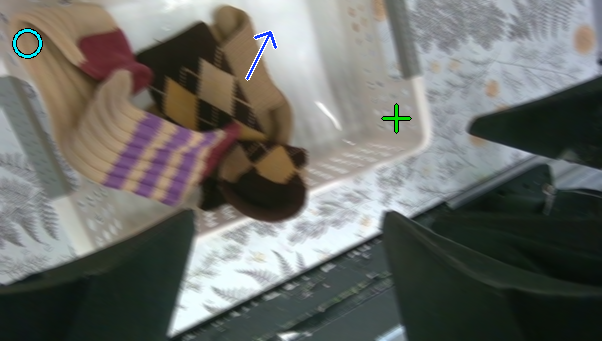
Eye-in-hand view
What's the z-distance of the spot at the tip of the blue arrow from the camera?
That's 32.1 cm.
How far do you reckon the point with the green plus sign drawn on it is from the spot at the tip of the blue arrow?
It comes to 14.9 cm.
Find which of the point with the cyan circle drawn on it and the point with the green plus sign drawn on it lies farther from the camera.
It's the point with the green plus sign drawn on it.
